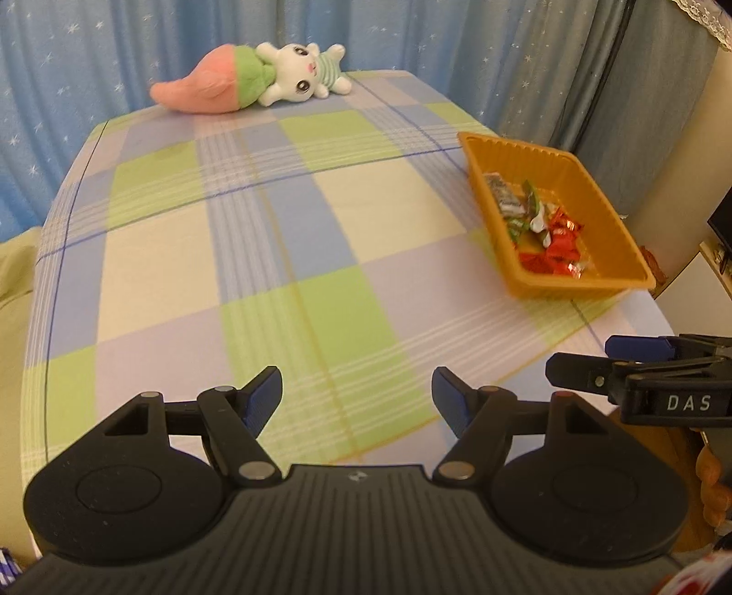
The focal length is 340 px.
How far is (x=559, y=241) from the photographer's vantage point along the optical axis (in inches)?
14.72

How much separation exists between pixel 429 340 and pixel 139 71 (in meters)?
0.84

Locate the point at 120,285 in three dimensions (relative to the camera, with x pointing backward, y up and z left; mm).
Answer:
(-320, 5, 268)

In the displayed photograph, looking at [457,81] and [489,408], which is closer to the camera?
[489,408]

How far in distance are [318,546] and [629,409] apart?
15.2 centimetres

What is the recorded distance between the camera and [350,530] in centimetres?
4.5

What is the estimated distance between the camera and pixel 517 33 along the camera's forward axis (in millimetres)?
822

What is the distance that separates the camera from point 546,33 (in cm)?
84.9

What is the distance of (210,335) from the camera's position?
29.7cm

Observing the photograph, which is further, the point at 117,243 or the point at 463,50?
the point at 463,50

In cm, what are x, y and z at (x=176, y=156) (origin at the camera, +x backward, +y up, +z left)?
(-46.4, 21.4, 29.1)

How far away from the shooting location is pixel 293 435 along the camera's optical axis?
0.824 feet

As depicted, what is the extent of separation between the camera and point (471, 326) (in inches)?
12.74

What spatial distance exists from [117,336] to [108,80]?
0.68 meters

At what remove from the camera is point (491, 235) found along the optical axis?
0.38 m

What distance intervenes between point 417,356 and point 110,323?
1.033ft

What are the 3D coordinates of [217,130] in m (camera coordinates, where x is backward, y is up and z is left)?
(-0.515, 0.279, 0.243)

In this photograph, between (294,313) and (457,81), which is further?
(457,81)

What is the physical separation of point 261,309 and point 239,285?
0.04 m

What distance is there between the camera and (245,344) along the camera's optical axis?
295 mm

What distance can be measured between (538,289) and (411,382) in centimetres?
16.3

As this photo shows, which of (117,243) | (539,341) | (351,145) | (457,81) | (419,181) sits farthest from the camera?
(457,81)

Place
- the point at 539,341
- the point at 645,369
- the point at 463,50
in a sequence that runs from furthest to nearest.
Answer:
the point at 463,50 > the point at 539,341 > the point at 645,369
